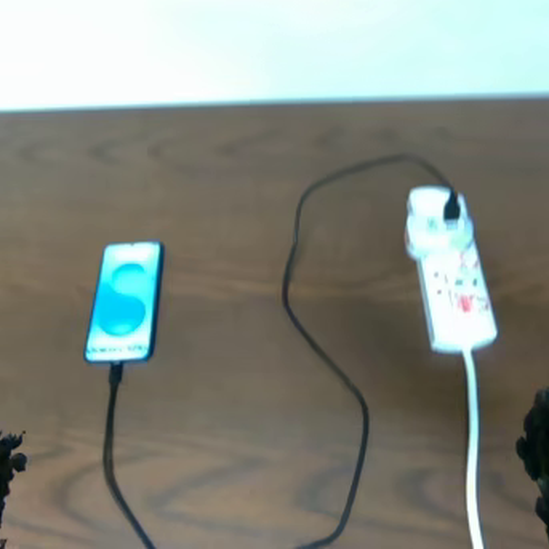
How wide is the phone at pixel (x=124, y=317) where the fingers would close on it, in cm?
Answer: 7cm
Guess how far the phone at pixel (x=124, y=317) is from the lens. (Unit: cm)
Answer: 59cm
